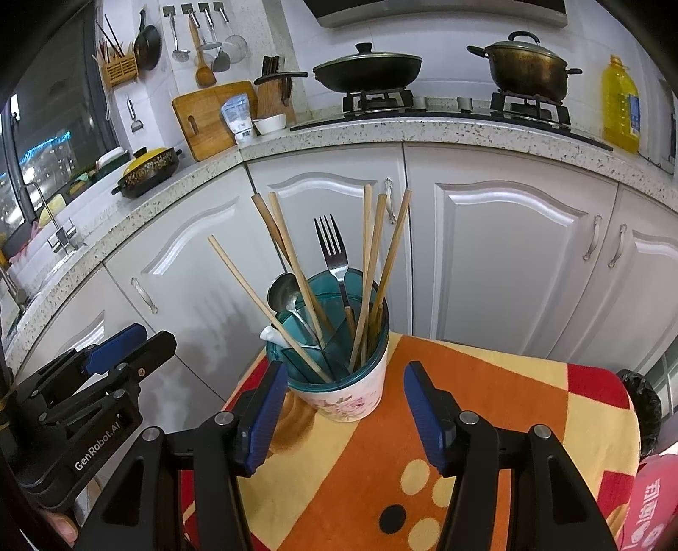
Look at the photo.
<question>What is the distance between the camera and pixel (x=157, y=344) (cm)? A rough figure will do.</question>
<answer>13 centimeters or so.</answer>
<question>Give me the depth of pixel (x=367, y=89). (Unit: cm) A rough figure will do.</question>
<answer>Close to 55 centimeters.</answer>
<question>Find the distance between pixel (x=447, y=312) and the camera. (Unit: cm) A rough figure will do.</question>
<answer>67 centimeters, roughly.</answer>
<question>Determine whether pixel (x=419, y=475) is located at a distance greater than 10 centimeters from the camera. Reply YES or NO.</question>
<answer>YES</answer>
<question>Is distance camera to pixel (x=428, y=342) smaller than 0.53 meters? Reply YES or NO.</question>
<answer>YES</answer>
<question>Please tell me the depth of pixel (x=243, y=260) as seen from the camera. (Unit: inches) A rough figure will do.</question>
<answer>About 29 inches from the camera.</answer>
